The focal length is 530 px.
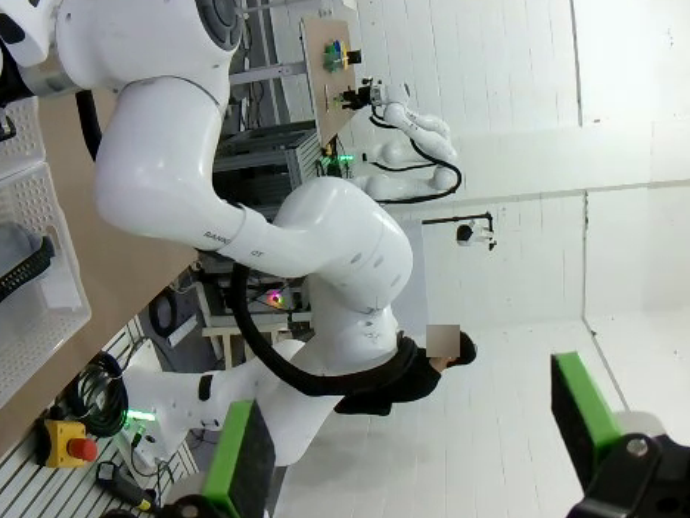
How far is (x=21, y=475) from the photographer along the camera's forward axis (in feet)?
2.198

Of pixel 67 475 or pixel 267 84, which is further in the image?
pixel 267 84

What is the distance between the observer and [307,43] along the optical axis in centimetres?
213.1

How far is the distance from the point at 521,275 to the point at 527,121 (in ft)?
3.816

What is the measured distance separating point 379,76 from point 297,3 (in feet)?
2.582

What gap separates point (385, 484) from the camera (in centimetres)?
294.8

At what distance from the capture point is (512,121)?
3.500 m

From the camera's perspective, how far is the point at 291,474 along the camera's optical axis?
126.24 inches

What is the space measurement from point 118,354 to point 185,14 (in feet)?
2.525

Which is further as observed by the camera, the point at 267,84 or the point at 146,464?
the point at 267,84

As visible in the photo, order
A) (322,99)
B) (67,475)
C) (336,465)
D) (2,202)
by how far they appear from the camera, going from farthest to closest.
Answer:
(336,465)
(322,99)
(67,475)
(2,202)

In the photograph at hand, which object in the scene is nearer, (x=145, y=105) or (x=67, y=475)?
(x=145, y=105)

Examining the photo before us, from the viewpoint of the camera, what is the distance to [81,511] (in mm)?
789

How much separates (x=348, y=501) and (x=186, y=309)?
146.1cm

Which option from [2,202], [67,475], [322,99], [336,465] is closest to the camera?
[2,202]

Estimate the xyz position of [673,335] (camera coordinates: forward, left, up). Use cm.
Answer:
(338.7, -239.2, -58.8)

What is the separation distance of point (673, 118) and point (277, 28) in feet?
9.636

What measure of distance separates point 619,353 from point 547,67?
2073 mm

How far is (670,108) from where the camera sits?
315.8 cm

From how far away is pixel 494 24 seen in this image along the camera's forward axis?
3.274m

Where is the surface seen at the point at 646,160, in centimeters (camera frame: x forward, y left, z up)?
(334.2, -213.9, 69.3)

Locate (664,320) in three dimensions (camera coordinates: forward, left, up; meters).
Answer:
(3.592, -2.443, -0.501)

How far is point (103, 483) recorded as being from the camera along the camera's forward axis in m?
0.848
